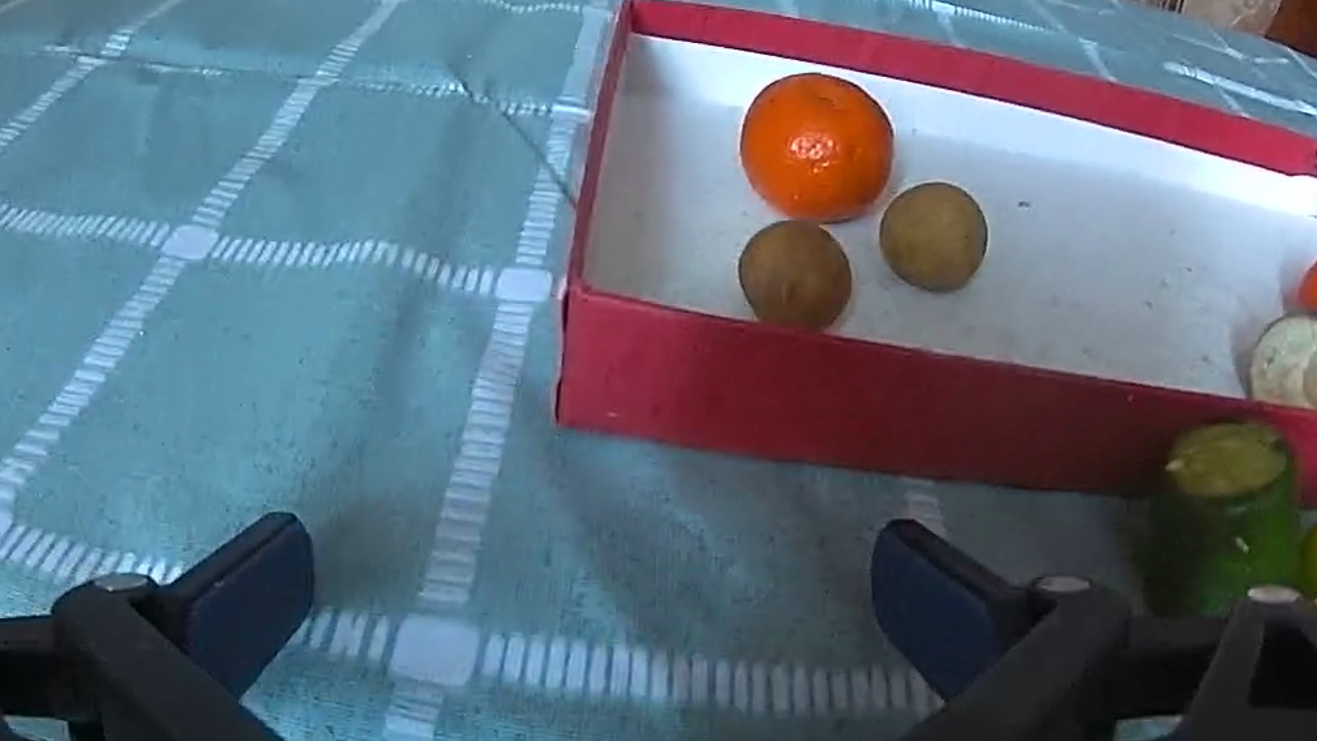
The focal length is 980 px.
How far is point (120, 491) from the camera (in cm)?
16.6
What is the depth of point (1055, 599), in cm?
9.8
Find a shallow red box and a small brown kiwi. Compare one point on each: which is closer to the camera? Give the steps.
Shallow red box: pixel (1153, 231), depth ≈ 30.1 cm
Small brown kiwi: pixel (790, 273), depth ≈ 21.5 cm
Comparison: 21.5 < 30.1
Closer: small brown kiwi
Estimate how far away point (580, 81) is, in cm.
34.4
